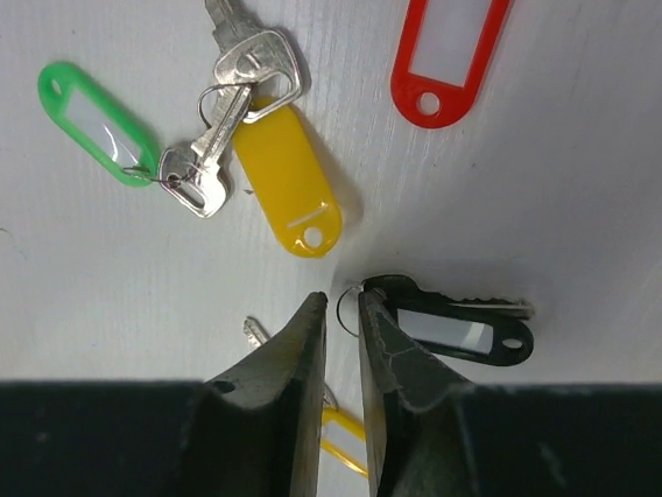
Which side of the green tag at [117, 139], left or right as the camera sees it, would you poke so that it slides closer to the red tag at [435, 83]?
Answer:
left
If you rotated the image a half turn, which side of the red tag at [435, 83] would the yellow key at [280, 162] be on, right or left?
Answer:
right
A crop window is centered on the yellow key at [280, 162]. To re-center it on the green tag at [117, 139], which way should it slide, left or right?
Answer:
left
